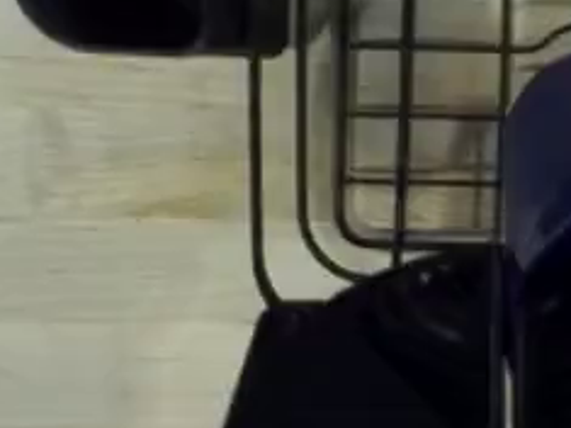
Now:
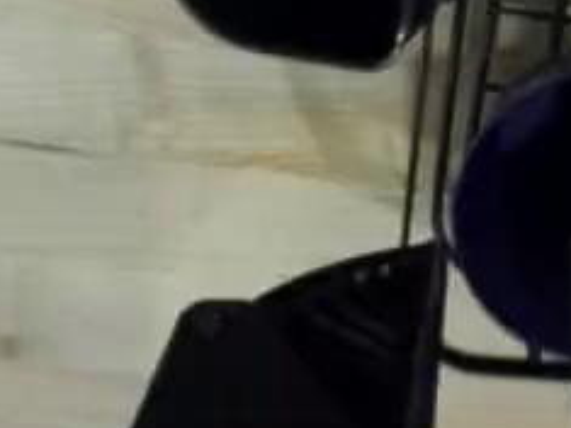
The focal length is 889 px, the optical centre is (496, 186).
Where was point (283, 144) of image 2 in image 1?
[179, 191]
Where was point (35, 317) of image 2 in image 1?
out of view
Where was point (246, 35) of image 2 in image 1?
[84, 36]
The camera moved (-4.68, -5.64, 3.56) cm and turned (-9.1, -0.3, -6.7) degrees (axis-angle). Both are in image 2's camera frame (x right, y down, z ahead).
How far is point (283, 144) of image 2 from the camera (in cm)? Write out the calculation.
In image 1: (179, 191)
Lens distortion: small
Corrected for the turn = (179, 191) rotated by (9.1, 0.3, 6.7) degrees = (189, 12)
Disparity in y = 12 - 144 = -132 px
Pixels from centre = 12 - 186 = -174 px
Depth = (focal length * move down - pixels from centre * move ahead) / disparity = (889 * (-5.64) - (-174) * 3.56) / (-132) = (-5013.96 - (-619.44)) / (-132) = -4394.52 / (-132) = 33.3 cm
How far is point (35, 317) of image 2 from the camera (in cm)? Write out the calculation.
In image 1: out of view, so can't triangulate
Estimated depth ~ 34.8 cm
